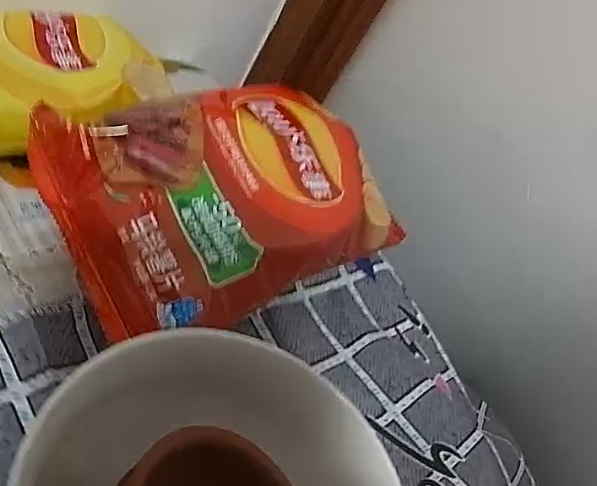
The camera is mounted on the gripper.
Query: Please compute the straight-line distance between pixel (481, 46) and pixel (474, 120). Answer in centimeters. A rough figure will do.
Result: approx 7 centimeters
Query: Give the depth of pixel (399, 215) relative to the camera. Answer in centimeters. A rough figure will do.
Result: Roughly 49 centimeters from the viewpoint.
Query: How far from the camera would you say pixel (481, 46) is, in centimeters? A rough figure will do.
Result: About 40 centimeters.
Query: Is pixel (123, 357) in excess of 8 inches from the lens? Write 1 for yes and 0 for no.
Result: 0
